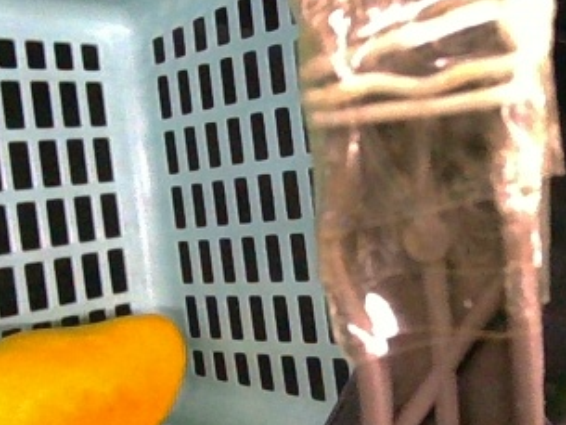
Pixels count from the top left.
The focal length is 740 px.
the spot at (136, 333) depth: 11.9 in
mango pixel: (39, 414)
